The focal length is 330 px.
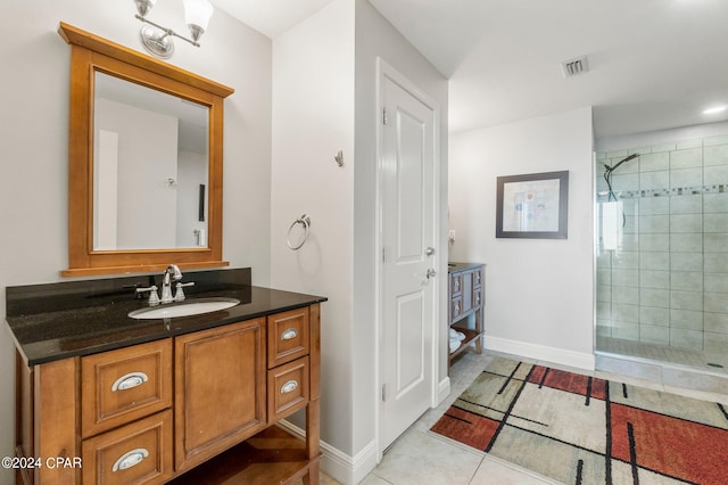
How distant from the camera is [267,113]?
1943 mm

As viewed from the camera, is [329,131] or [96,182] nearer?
[96,182]

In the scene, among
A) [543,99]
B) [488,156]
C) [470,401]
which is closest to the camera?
[470,401]

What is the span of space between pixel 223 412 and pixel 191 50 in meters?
1.62

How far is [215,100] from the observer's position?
1686 mm

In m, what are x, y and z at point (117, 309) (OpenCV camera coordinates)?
(-0.92, 0.25, 1.24)

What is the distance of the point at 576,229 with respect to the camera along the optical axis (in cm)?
300

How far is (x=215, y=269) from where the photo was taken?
1.72 m

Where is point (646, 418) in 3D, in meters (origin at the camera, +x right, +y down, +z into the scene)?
(1.83, 1.14, 2.14)

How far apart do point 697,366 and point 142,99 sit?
4.50 metres

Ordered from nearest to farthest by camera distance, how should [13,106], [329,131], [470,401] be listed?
[13,106]
[329,131]
[470,401]

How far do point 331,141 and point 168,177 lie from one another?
782 millimetres

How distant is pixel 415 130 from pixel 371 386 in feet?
4.93

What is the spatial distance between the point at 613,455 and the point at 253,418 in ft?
6.24

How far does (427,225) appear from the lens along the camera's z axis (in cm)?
219

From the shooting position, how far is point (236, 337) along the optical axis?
113 centimetres

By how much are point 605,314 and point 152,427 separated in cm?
432

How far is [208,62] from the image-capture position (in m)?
1.68

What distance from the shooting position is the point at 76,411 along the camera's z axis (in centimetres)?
80

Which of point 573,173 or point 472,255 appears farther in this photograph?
point 472,255

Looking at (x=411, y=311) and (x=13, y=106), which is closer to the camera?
(x=13, y=106)

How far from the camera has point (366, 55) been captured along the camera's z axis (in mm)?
1646

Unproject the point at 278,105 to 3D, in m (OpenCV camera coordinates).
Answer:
(-0.50, -0.80, 1.93)
